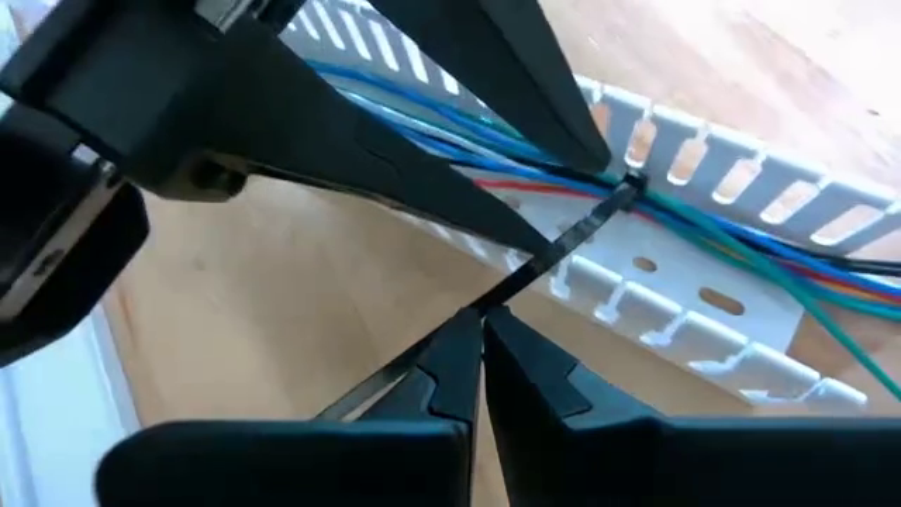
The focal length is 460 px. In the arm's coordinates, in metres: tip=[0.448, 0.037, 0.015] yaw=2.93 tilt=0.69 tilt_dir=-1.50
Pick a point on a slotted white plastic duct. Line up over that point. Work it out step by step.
Slotted white plastic duct: pixel (777, 378)
Going straight down, the gripper lands at: (509, 347)
Offset right in the picture ~ 0.063 m
Offset up in the picture ~ -0.011 m
Picture right, in the arm's axes = (cos(yaw), sin(yaw)) = (cos(2.93), sin(2.93)) = (-0.978, 0.210)
Picture up, in the arm's axes = (-sin(yaw), cos(yaw)) = (-0.210, -0.978)
Move = offset right * picture right + offset up * picture up = 0.063 * (-0.978, 0.210) + (-0.011) * (-0.210, -0.978) = (-0.059, 0.024) m
Target = tip + move = (0.448, 0.037) + (-0.059, 0.024) = (0.389, 0.061) m
Length of the move = sqrt((-0.059)**2 + 0.024**2) = 0.064 m
Lined up before the move (within 0.02 m)? 0.064 >= 0.02, so no
